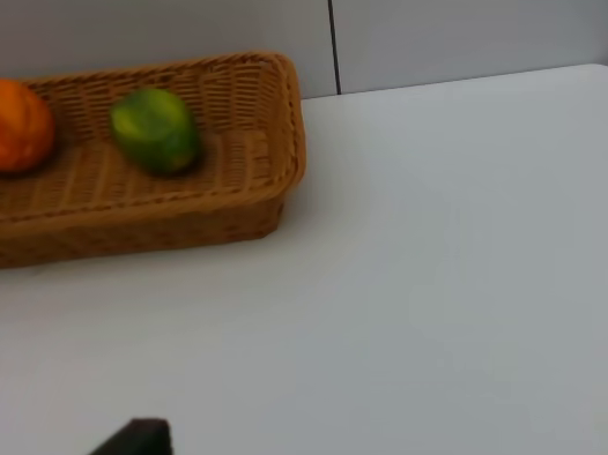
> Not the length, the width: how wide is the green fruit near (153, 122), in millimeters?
around 62 mm
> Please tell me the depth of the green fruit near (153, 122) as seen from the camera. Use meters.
around 0.548 m
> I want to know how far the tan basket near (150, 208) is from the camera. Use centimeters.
around 47.4 cm
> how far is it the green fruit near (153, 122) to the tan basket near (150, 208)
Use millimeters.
around 106 mm
